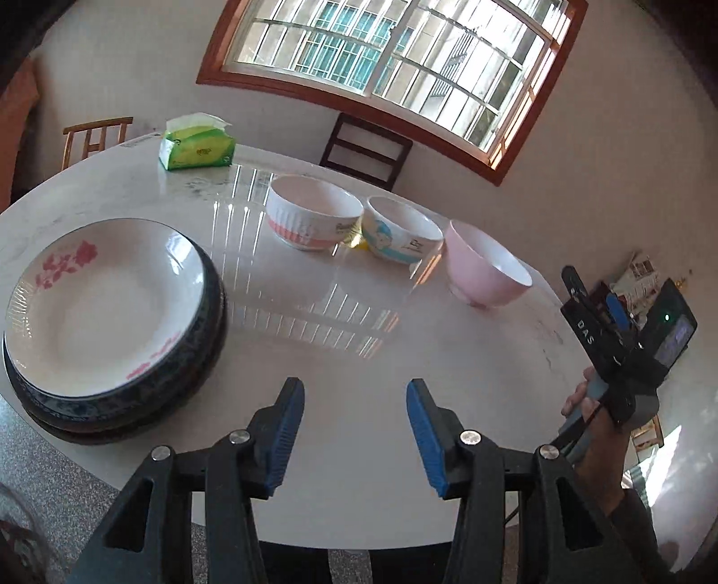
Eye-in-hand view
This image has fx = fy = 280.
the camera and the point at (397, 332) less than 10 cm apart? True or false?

false

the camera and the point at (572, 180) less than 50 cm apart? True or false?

false

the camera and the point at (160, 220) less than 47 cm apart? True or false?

true

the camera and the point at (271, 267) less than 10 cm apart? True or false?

false

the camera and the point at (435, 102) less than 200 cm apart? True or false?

true

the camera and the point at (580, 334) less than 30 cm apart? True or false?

true

